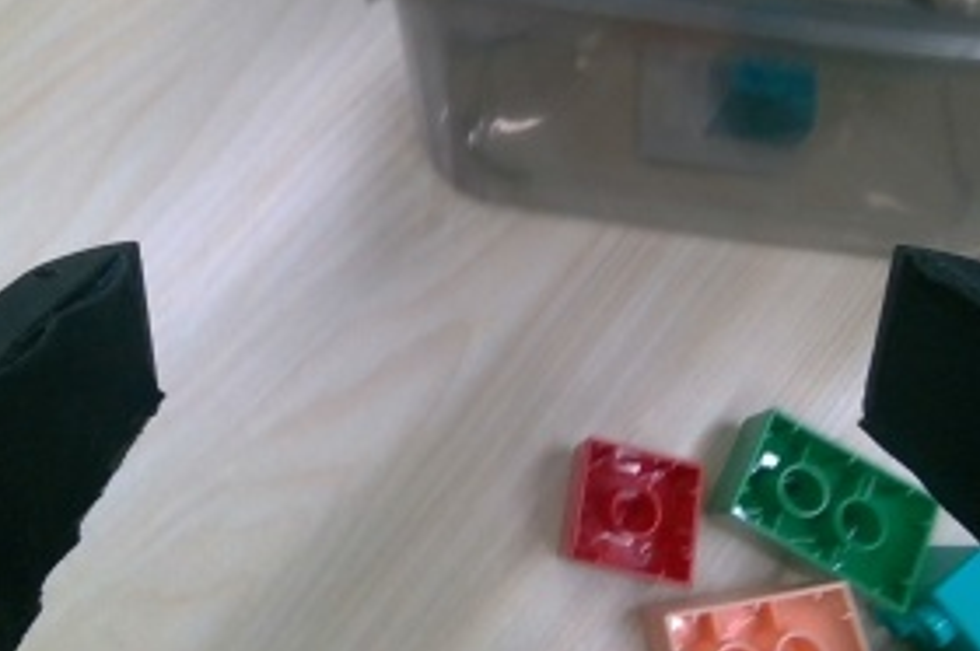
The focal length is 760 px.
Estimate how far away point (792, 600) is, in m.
0.193
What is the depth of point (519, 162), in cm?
22.8
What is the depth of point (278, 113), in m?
0.266
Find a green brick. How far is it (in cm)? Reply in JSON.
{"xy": [852, 519], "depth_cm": 20.4}
